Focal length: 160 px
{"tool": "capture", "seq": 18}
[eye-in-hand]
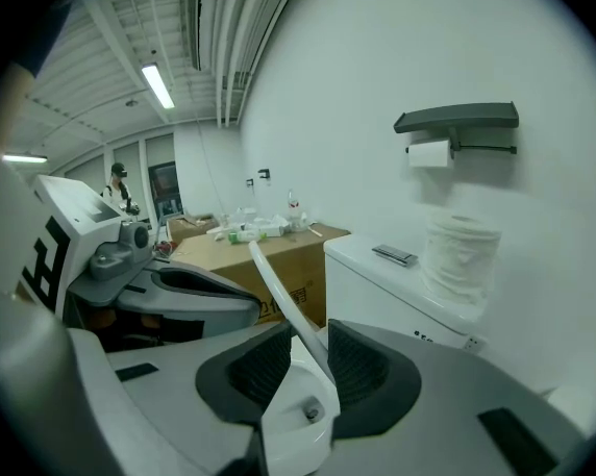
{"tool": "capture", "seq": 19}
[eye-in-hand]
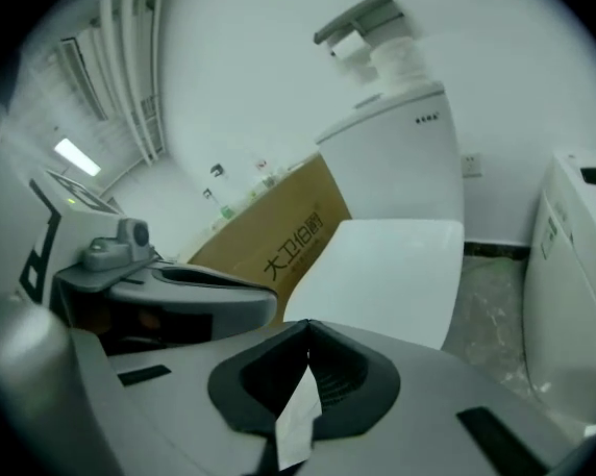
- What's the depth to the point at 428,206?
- 31.8 cm.
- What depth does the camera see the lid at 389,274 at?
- 29.2 cm.
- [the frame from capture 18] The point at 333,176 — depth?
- 72.4 cm.
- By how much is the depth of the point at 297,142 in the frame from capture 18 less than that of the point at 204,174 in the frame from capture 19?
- 114.0 cm.
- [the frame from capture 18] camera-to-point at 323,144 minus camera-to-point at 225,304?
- 63.5 cm.
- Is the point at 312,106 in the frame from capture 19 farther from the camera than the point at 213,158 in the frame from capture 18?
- No.
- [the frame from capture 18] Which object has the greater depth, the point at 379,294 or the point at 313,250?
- The point at 313,250.
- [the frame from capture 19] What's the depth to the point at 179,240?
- 295.5 cm.
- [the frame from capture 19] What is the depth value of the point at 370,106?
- 26.3 cm.
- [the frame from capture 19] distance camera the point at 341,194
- 50.1 cm.
